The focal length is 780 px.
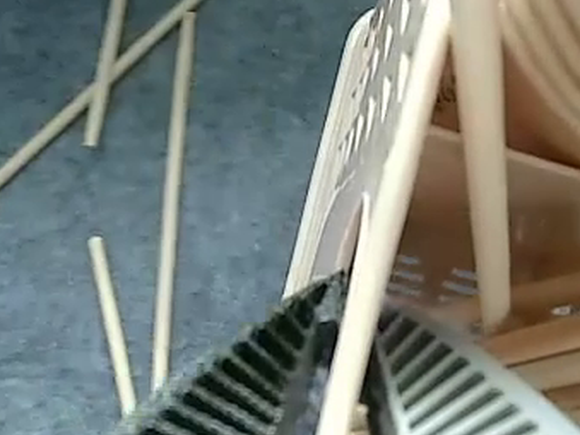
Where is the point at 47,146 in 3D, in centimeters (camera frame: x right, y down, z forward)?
(-10.5, -3.1, 35.0)

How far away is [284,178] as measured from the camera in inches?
13.24

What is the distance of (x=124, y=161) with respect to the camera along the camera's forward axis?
0.34 meters

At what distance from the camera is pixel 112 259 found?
336 millimetres

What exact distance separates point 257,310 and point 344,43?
125 millimetres

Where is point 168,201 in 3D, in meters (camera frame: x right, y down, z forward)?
(-0.051, -0.007, 0.337)

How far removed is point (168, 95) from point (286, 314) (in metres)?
0.24

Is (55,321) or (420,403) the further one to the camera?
(55,321)

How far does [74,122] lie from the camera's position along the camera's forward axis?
350mm

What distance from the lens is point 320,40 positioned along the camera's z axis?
349 millimetres

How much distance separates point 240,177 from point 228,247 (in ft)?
0.10

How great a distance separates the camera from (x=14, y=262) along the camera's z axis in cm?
34.0

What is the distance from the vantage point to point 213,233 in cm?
33.4

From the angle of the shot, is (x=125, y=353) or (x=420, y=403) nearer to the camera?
(x=420, y=403)

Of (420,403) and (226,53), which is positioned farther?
(226,53)

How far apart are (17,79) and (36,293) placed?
95 mm

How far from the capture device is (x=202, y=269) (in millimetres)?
332
